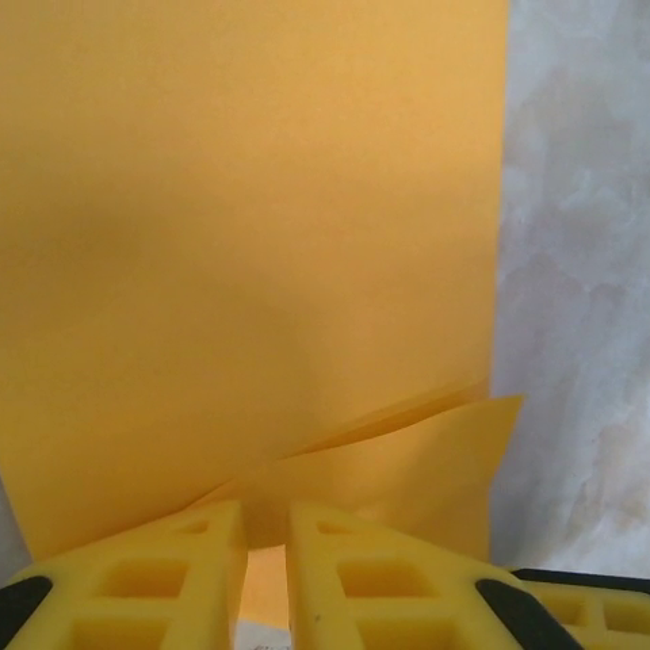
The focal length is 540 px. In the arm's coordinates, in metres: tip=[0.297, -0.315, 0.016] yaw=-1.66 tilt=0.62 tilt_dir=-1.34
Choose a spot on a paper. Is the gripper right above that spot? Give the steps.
Paper: at (207, 217)
Where the gripper would land: (260, 522)
Error right in the picture ≈ -0.009 m
Error up in the picture ≈ 0.053 m
Picture right, in the arm's axes = (cos(yaw), sin(yaw)) = (cos(-1.66), sin(-1.66)) = (-0.089, -0.996)
Picture up, in the arm's axes = (-sin(yaw), cos(yaw)) = (0.996, -0.089)
Move = error right × picture right + error up × picture up = -0.009 × (-0.089, -0.996) + 0.053 × (0.996, -0.089) = (0.054, 0.004) m
New position = tip + move = (0.297, -0.315) + (0.054, 0.004) = (0.351, -0.311) m
Length of the move = √(0.054² + 0.004²) = 0.054 m
Lined up (within 0.02 m)? 0.054 ≥ 0.02, so no
